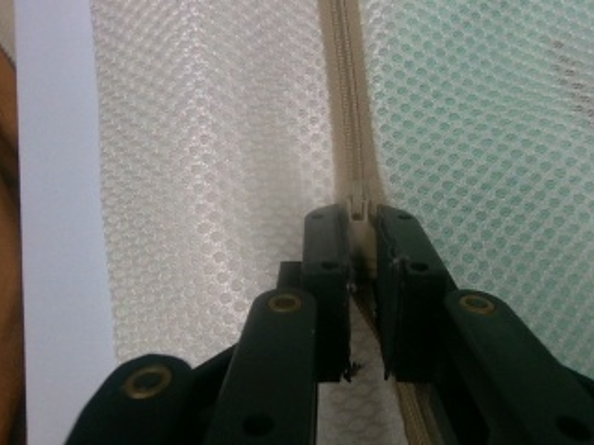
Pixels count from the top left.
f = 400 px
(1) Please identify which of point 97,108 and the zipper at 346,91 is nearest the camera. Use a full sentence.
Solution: Of the two, point 97,108 and the zipper at 346,91, the one nearest the camera is the zipper at 346,91.
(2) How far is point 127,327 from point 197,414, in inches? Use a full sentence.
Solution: The vector from point 127,327 to point 197,414 has a length of 2.8 inches.
